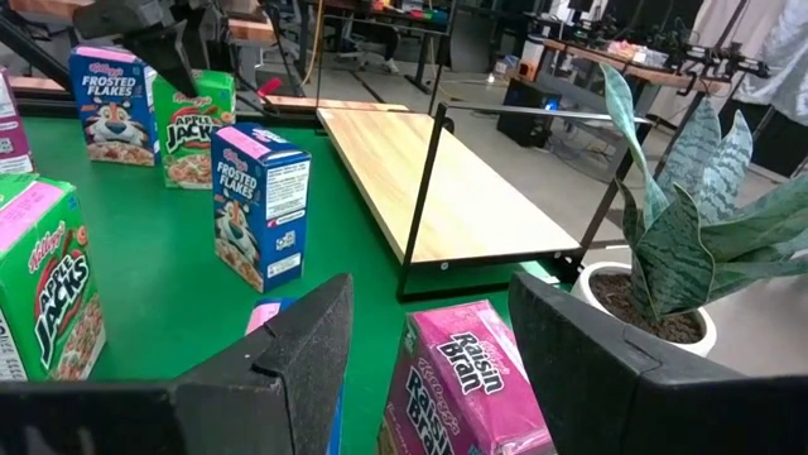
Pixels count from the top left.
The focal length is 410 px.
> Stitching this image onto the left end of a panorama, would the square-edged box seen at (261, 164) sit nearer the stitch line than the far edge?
no
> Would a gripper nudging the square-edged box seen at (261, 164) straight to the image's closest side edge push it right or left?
left
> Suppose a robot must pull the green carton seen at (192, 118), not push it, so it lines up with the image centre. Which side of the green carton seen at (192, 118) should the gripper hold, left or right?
right
